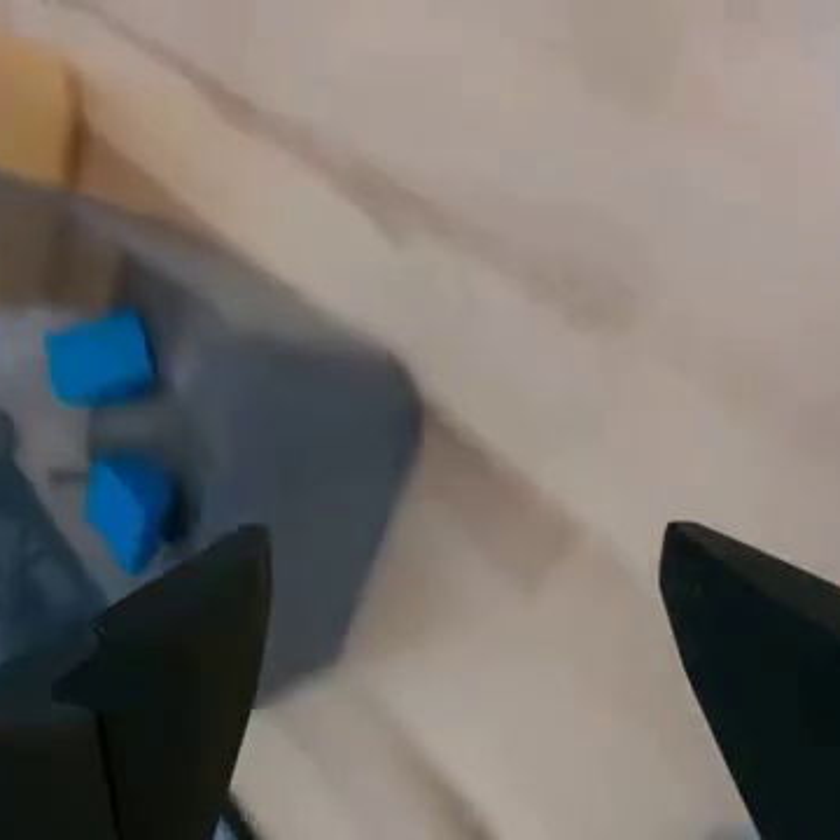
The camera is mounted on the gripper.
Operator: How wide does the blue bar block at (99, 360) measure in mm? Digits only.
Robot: 41
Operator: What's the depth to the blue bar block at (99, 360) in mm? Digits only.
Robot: 300
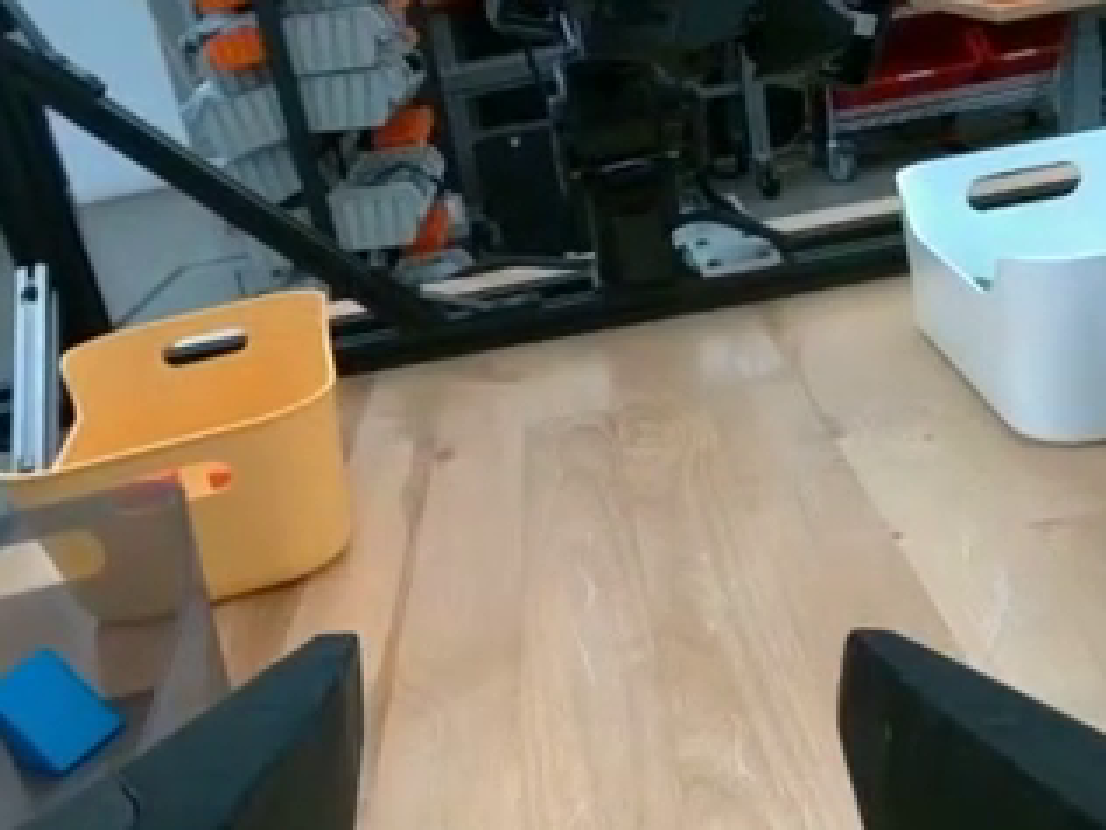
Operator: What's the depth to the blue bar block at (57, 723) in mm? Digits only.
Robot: 380
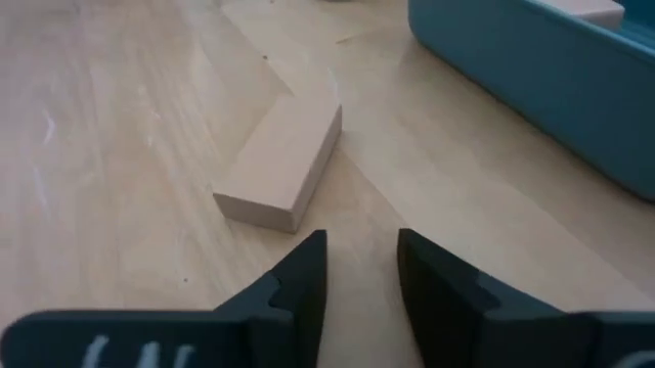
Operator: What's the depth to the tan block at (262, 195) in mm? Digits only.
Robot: 109
